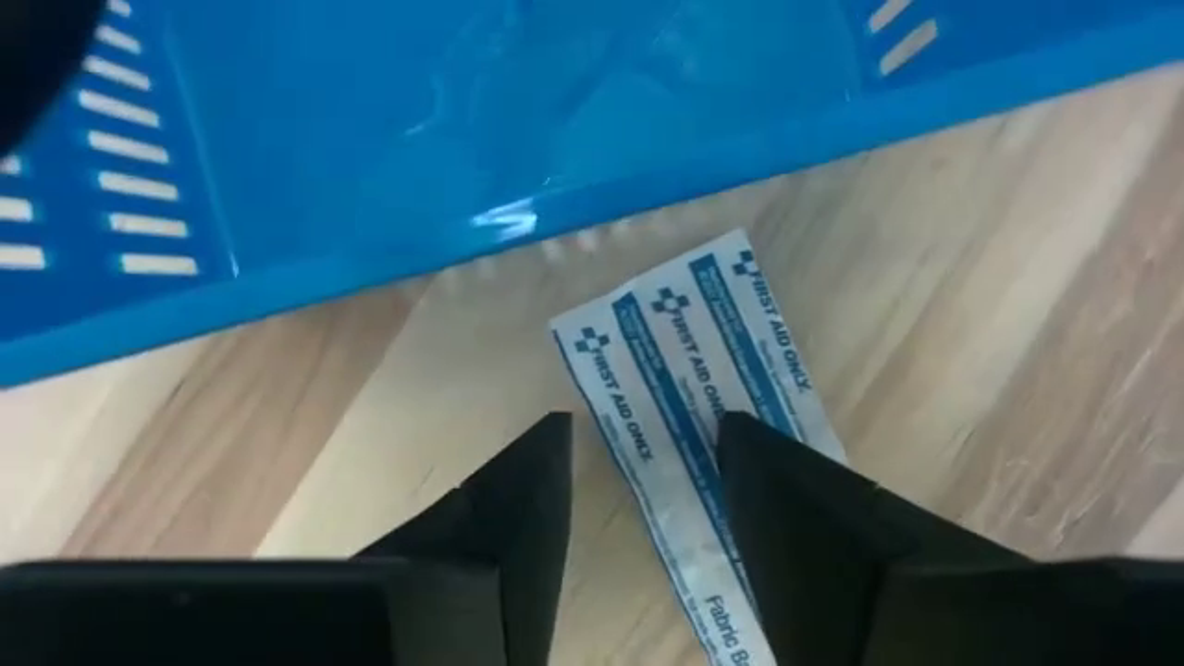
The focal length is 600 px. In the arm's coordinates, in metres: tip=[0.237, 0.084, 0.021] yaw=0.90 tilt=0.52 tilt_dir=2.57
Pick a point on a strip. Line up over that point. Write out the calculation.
Strip: pixel (694, 378)
Where the gripper would land: (650, 442)
Gap right in the image: about 0.008 m
Gap up in the image: about 0.012 m
Image right, in the arm's axes = (cos(yaw), sin(yaw)) = (cos(0.90), sin(0.90)) = (0.622, 0.783)
Image up, in the arm's axes = (-sin(yaw), cos(yaw)) = (-0.783, 0.622)
Move = gap right * image right + gap up * image up = 0.008 * (0.622, 0.783) + 0.012 * (-0.783, 0.622) = (-0.004, 0.014) m
New position = tip + move = (0.237, 0.084) + (-0.004, 0.014) = (0.233, 0.098) m
Distance to move = sqrt((-0.004)^2 + 0.014^2) = 0.015 m
Lined up before the move (within 0.02 m)? 0.015 < 0.02, so yes
